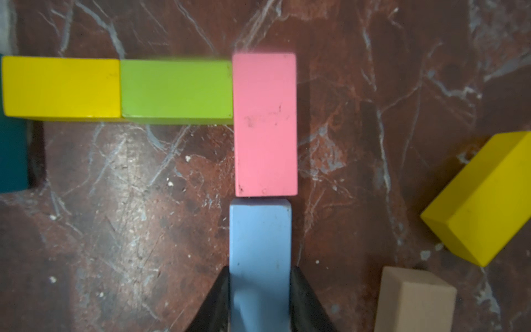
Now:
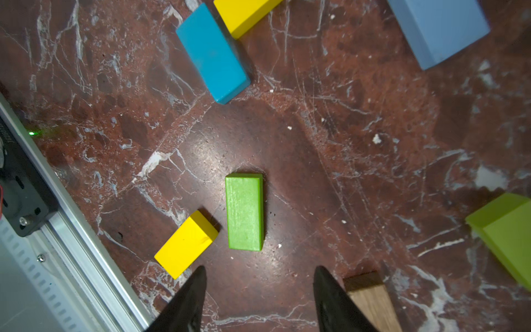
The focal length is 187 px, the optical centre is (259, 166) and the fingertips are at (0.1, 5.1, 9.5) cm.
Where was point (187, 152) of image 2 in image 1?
out of view
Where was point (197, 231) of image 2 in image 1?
out of view
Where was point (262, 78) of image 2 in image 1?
[47, 194]
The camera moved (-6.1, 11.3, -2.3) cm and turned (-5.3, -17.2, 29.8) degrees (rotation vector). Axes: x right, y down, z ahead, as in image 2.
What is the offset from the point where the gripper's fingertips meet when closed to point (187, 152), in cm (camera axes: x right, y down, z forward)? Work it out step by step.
Match in image 1: out of view, so can't triangulate
Estimated depth ≈ 17.1 cm
Right of the camera = (x - centre x) × depth / focal length = (187 - 259) × 17.1 / 187 = -6.6 cm
Down from the camera = (y - centre y) × depth / focal length = (152 - 166) × 17.1 / 187 = -1.3 cm
Offset = (right, down, depth) - fingertips = (-6.6, -1.3, 17.1) - (0.1, 5.1, 9.5) = (-6.7, -6.4, 7.6) cm
Between the fingers? no
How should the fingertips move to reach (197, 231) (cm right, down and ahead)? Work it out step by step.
Match in image 1: out of view, so can't triangulate
Estimated depth ≈ 16.6 cm
Right of the camera ≈ -5.6 cm
Down from the camera ≈ 5.4 cm
Offset = (right, down, depth) - fingertips = (-5.6, 5.4, 16.6) - (0.1, 5.1, 9.5) = (-5.7, 0.3, 7.1) cm
Between the fingers? no
